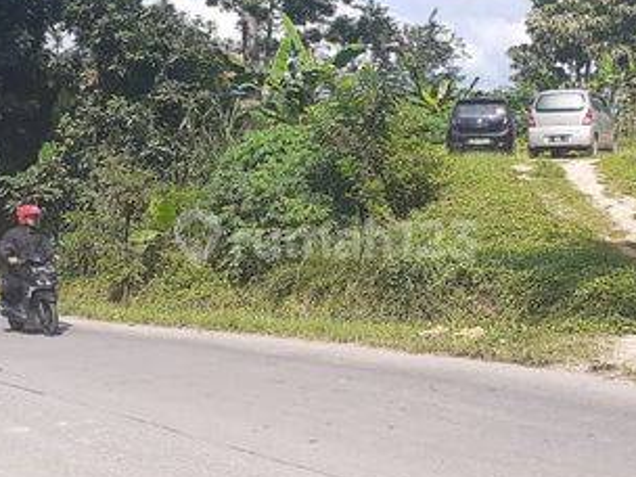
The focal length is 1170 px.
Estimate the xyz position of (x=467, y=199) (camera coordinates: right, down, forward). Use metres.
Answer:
(2.41, -0.62, 18.92)

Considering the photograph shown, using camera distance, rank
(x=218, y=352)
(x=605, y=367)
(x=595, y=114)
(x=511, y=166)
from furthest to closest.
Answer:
(x=595, y=114) → (x=511, y=166) → (x=218, y=352) → (x=605, y=367)

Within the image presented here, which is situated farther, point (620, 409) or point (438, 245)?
point (438, 245)

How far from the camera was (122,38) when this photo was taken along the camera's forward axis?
26102 millimetres

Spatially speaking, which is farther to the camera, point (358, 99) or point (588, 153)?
point (588, 153)

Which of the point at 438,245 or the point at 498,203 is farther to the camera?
the point at 498,203

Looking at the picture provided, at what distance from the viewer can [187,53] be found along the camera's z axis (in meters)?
26.2

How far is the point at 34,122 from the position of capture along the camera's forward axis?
89.2 feet

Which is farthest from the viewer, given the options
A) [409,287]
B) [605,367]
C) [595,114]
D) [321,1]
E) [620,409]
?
[321,1]

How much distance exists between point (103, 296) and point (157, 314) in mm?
4535

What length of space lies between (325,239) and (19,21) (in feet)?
42.3

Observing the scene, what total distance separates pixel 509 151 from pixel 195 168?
27.6ft

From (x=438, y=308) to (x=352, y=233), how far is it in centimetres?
323

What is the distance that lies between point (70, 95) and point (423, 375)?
18.7 meters

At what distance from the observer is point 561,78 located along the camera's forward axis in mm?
48009

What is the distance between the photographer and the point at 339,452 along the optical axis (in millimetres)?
7140

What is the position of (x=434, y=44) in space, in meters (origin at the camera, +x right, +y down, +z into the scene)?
(5.14, -8.56, 51.91)

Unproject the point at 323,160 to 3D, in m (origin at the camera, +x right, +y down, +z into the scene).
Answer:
(0.08, -1.22, 18.19)

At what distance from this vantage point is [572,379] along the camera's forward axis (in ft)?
31.4

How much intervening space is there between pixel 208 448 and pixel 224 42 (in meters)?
22.5

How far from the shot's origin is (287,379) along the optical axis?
395 inches

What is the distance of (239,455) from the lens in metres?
7.16

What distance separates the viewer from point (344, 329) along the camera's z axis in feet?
43.2
